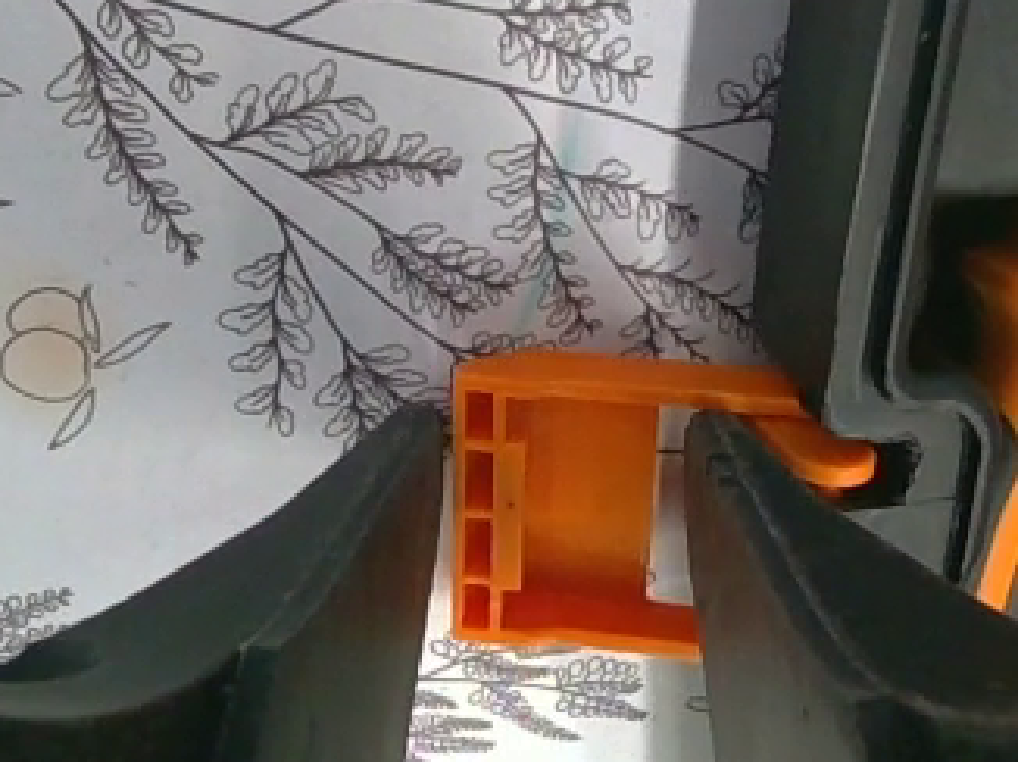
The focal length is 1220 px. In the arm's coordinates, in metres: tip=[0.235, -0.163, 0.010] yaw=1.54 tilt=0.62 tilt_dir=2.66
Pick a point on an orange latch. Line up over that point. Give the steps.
Orange latch: at (557, 429)
Where the gripper would land: (558, 432)
Offset right in the image: about -0.001 m
Offset up in the image: about 0.002 m
Image right, in the arm's axes = (cos(yaw), sin(yaw)) = (cos(1.54), sin(1.54)) = (0.031, 1.000)
Image up, in the arm's axes = (-sin(yaw), cos(yaw)) = (-1.000, 0.031)
Move = offset right * image right + offset up * image up = -0.001 * (0.031, 1.000) + 0.002 * (-1.000, 0.031) = (-0.002, -0.001) m
Goal = tip + move = (0.235, -0.163) + (-0.002, -0.001) = (0.233, -0.164) m
Distance to move = sqrt((-0.002)^2 + (-0.001)^2) = 0.002 m
Lined up before moving (within 0.02 m)? 0.002 < 0.02, so yes
